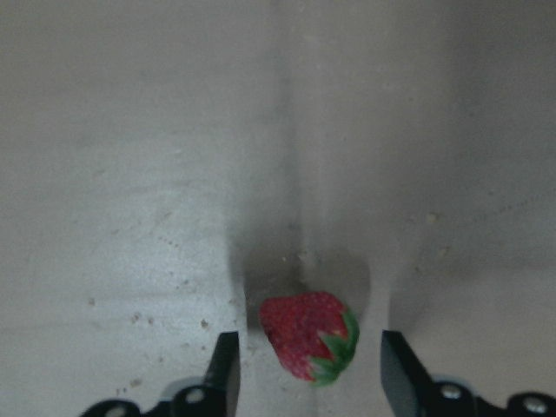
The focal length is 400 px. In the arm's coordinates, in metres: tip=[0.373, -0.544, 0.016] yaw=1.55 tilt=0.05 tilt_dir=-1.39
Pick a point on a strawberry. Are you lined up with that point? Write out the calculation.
Strawberry: at (311, 330)
Going straight down, the gripper lands at: (309, 354)
Error right in the picture ≈ 0.001 m
Error up in the picture ≈ 0.016 m
Picture right, in the arm's axes = (cos(yaw), sin(yaw)) = (cos(1.55), sin(1.55)) = (0.021, 1.000)
Picture up, in the arm's axes = (-sin(yaw), cos(yaw)) = (-1.000, 0.021)
Move = error right × picture right + error up × picture up = 0.001 × (0.021, 1.000) + 0.016 × (-1.000, 0.021) = (-0.016, 0.001) m
New position = tip + move = (0.373, -0.544) + (-0.016, 0.001) = (0.357, -0.543) m
Length of the move = √((-0.016)² + 0.001²) = 0.016 m
Lined up (within 0.02 m)? 0.016 < 0.02, so yes
